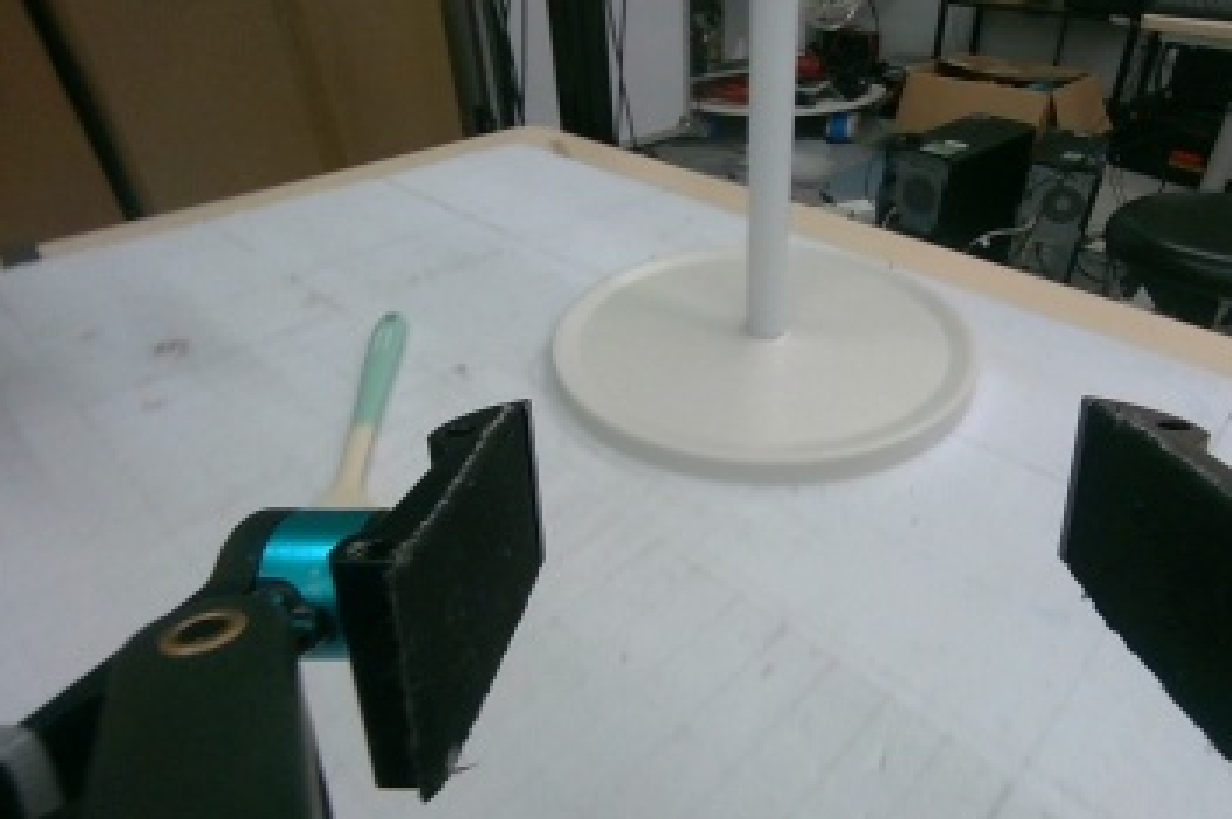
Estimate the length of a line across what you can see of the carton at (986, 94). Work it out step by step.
True span ≈ 62.8 cm
Opposite edges: (904, 94), (1100, 94)
Span in pixels = 1100 - 904 = 196 px
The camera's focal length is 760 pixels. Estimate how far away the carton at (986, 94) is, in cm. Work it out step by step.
Depth = focal length · true span / span in pixels = 760 · 62.8 / 196 = 243.5 cm
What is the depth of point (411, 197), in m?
0.566
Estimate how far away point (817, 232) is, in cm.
54.1
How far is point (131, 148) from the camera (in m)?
1.522
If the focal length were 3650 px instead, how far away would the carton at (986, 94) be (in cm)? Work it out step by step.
Depth = focal length · true span / span in pixels = 3650 · 62.8 / 196 = 1169.5 cm
